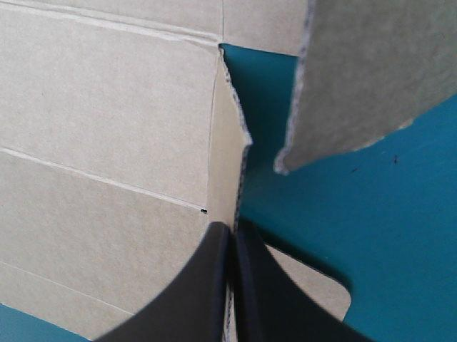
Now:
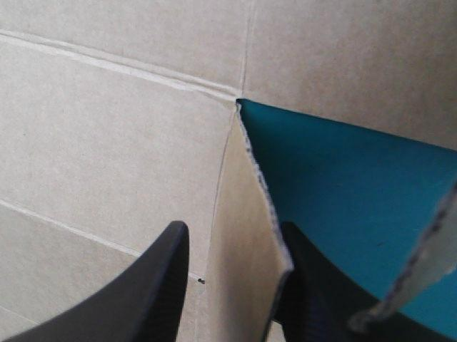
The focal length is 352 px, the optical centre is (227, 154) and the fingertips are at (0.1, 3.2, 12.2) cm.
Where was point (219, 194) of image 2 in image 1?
[212, 131]
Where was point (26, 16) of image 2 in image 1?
out of view
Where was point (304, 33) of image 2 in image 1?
out of view
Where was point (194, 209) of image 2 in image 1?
[192, 147]
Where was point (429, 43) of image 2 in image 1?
out of view
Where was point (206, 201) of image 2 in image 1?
[201, 140]
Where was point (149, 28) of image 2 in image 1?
out of view
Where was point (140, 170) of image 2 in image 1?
[143, 117]
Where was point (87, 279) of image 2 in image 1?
[104, 226]
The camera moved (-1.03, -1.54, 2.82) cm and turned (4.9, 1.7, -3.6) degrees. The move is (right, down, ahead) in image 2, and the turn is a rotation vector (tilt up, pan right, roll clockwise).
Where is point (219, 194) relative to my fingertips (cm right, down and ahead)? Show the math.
Same point in image 1: (212, 131)
Lens distortion: small
With the camera's turn undone = (212, 131) rotated by (-4.9, -1.7, 3.6) degrees = (202, 160)
Shift in y = 160 - 194 = -34 px
Pixels from centre = 160 - 154 = 6 px
Depth = (focal length * move down - pixels from centre * move ahead) / shift = (352 * (-1.54) - 6 * 2.82) / (-34) = (-542.08 - 16.92) / (-34) = -559 / (-34) = 16.4 cm
Right of the camera = (x - centre x) * depth / focal length = (219 - 227) * 16.4 / 352 = -0.4 cm
Down from the camera = (y - centre y) * depth / focal length = (194 - 154) * 16.4 / 352 = 1.9 cm
From the fingertips = (right, down, depth) - fingertips = (-0.4, 1.9, 16.4) - (0.1, 3.2, 12.2) = (-0.5, -1.3, 4.2) cm
Is that point where the fingertips would close? no
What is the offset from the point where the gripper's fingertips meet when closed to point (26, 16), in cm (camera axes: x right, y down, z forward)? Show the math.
Same point in image 1: out of view, so can't triangulate
Estimated depth ~ 15.8 cm
Right of the camera ~ -8.9 cm
Down from the camera ~ -6.1 cm
From the fingertips = (right, down, depth) - fingertips = (-8.9, -6.1, 15.8) - (0.1, 3.2, 12.2) = (-9.0, -9.3, 3.6) cm
Is that point where the fingertips would close? no
